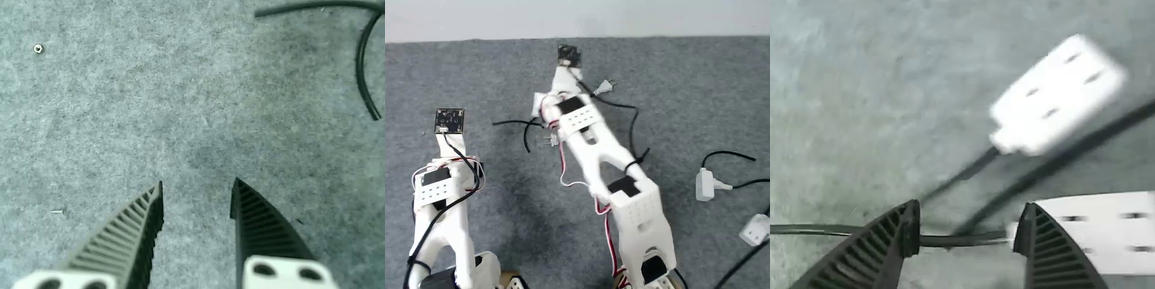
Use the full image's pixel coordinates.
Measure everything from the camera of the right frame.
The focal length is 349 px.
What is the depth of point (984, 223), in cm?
16.6
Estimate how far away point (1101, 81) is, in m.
0.142
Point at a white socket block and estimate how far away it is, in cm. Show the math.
Location: (1055, 94)
Endpoints: (1028, 70), (1077, 128)
Size in pixels = sqrt((1077 - 1028)^2 + (128 - 70)^2) = 76 px
True size ≈ 3.3 cm
Distance from the camera = focal length * true size / size in pixels = 349 * 3.3 / 76 = 15.2 cm
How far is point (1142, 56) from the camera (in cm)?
15.7
